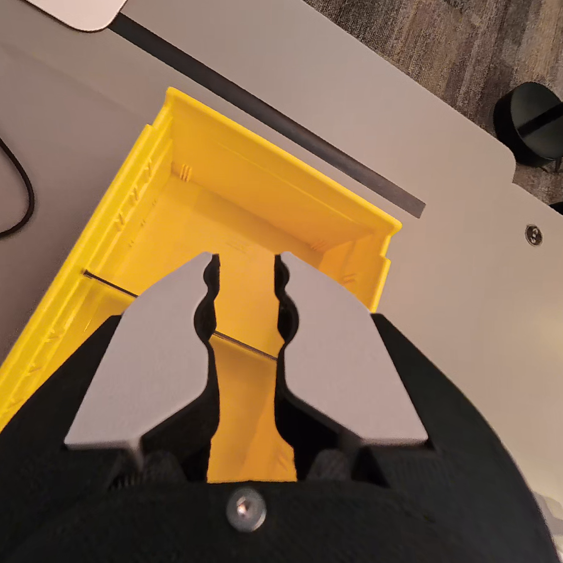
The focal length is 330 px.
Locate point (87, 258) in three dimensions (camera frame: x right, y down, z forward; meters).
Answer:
(-0.131, -0.016, 0.213)

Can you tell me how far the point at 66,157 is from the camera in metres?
0.290

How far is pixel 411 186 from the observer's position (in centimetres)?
43.6

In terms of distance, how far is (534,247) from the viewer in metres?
0.549

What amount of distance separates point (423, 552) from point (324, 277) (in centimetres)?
7.6

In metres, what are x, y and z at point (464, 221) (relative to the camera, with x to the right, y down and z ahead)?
(0.237, -0.079, 0.461)

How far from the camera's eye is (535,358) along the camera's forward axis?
519 mm

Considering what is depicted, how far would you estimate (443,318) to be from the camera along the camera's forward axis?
42.9cm

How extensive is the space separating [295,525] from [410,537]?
16 mm

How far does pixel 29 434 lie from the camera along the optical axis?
61 mm

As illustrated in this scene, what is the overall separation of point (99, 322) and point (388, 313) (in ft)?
1.006

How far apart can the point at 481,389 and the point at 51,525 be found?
533mm

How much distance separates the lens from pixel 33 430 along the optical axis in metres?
0.061

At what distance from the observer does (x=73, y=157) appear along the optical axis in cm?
29.3

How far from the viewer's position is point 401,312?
407 millimetres

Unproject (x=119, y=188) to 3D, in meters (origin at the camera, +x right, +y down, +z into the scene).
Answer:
(-0.109, -0.063, 0.214)

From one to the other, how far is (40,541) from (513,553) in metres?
0.068
